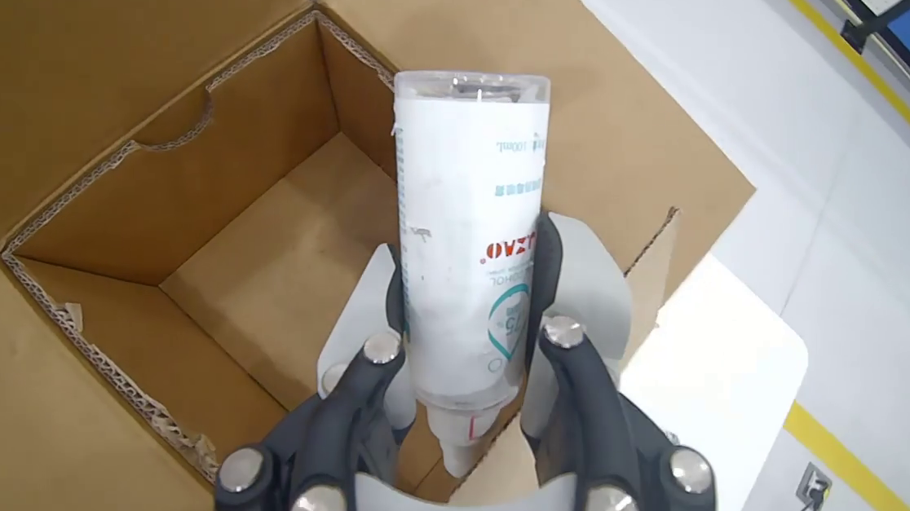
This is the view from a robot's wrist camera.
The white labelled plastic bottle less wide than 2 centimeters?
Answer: No.
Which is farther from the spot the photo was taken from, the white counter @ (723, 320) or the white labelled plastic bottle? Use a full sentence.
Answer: Between the white labelled plastic bottle and the white counter, the one that lies farther from the camera is the white counter.
